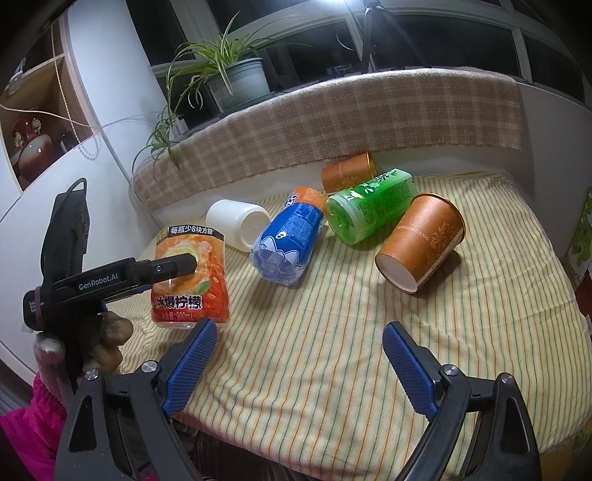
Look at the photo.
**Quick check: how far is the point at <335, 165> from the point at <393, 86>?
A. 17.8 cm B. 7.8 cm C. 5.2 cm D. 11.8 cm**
A.

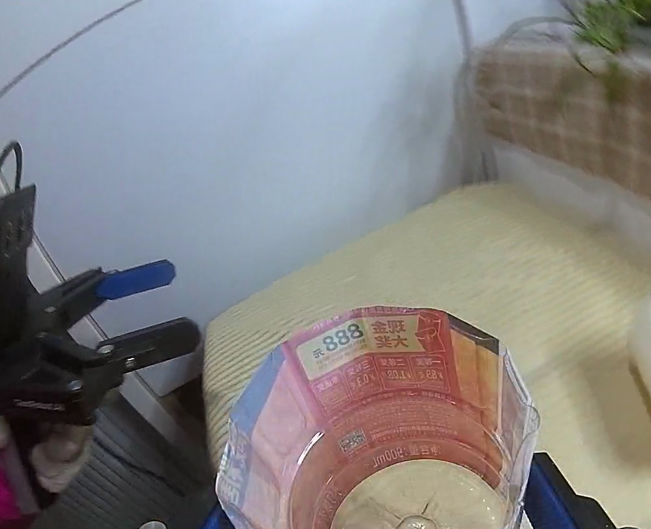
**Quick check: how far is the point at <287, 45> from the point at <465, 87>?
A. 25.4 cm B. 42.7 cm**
A.

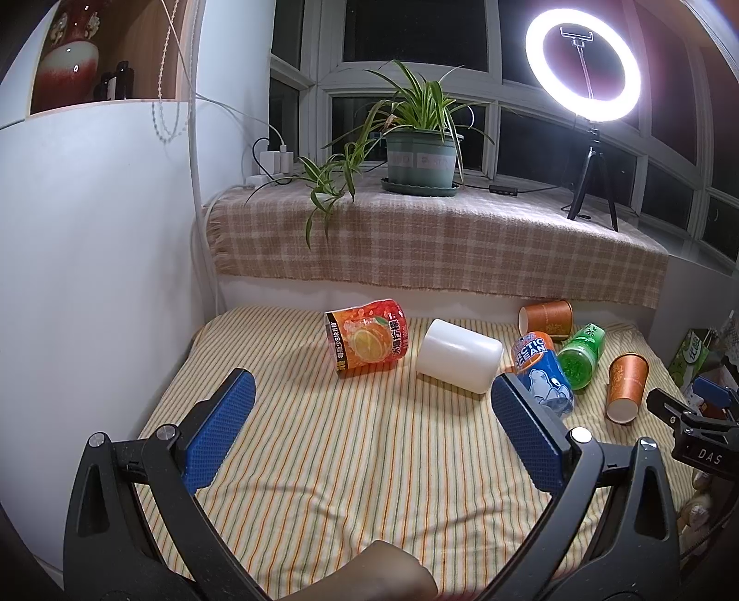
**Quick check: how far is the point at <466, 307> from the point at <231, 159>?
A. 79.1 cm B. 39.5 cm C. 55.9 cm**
C.

